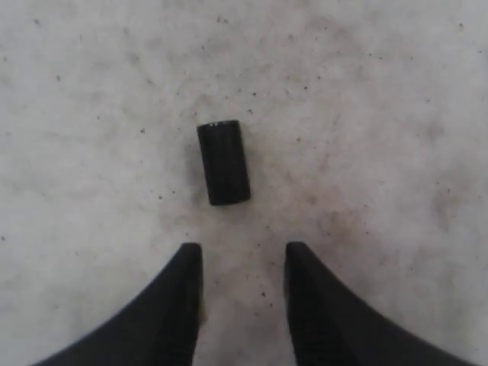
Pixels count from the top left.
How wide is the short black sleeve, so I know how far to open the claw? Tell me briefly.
Probably around 17 millimetres.
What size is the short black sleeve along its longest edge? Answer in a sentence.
It's 33 millimetres long.
